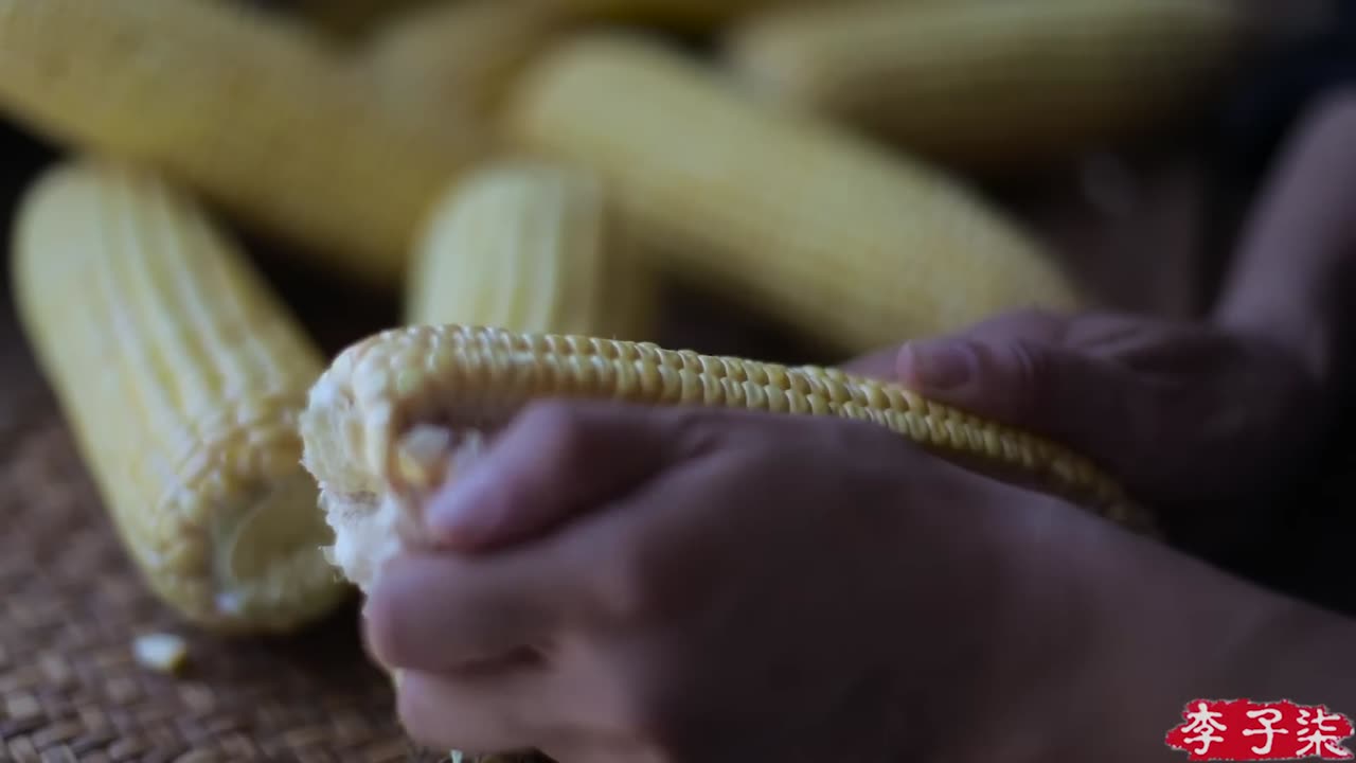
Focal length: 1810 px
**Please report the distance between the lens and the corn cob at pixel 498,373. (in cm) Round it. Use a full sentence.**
From the lens, the corn cob at pixel 498,373 is about 34 cm away.

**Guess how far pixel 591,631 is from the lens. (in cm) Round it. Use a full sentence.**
In this image, the depth of pixel 591,631 is roughly 31 cm.

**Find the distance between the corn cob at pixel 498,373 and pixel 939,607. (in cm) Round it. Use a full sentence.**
A straight line from the corn cob at pixel 498,373 to pixel 939,607 would be 9 cm long.

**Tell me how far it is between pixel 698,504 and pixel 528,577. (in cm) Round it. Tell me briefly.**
The distance separating pixel 698,504 and pixel 528,577 is roughly 3 cm.

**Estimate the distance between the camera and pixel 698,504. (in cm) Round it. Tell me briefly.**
The camera sees pixel 698,504 at a depth of 32 cm.

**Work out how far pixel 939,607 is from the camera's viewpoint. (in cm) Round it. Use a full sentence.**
In this image, the depth of pixel 939,607 is roughly 33 cm.

